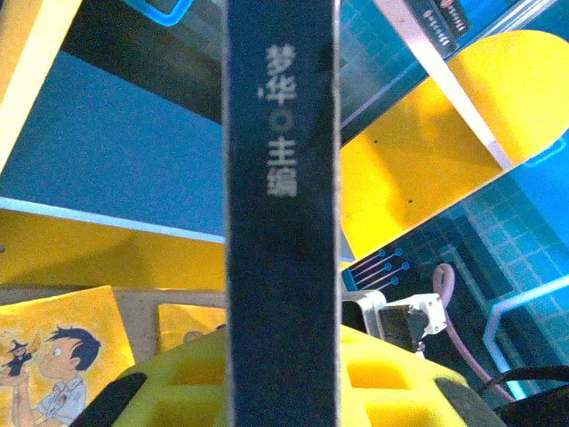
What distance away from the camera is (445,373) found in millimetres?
63

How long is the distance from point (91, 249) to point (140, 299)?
0.273 feet

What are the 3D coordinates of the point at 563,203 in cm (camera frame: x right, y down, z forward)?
(50.6, -1.8, 62.1)

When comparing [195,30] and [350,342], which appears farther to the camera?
[195,30]

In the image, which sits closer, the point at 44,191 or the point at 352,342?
the point at 352,342

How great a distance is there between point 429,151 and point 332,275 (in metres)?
0.550

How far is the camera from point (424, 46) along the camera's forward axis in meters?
0.237

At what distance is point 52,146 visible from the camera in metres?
0.286

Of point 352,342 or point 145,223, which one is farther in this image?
point 145,223

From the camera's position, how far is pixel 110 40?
0.554 metres

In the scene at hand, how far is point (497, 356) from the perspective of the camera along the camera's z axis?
63.8 centimetres

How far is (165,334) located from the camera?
1.355 feet

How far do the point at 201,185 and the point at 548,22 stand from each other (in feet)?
2.562

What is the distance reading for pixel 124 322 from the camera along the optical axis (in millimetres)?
395

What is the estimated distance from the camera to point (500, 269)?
66.4 centimetres

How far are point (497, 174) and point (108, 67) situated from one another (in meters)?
0.635

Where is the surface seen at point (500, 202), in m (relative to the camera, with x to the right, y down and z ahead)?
(0.433, -0.021, 0.689)

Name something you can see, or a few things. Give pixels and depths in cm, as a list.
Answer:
- yellow cartoon cover (61, 365): 31.5 cm
